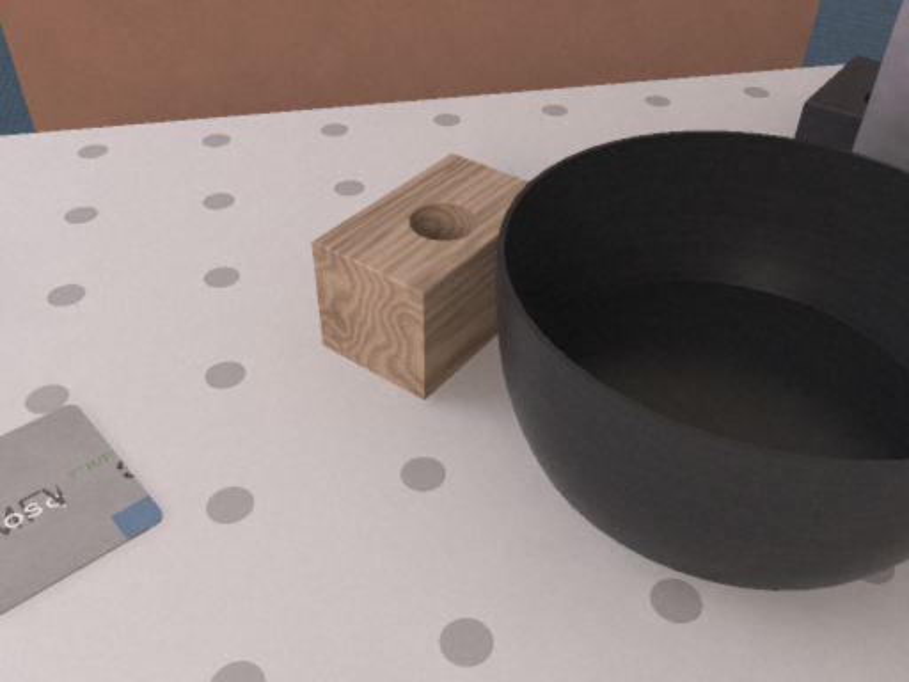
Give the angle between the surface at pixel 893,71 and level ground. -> 90°
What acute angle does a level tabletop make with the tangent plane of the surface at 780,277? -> 70°
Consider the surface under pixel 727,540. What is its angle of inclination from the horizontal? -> 81°
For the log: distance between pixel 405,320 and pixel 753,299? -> 11.8 cm
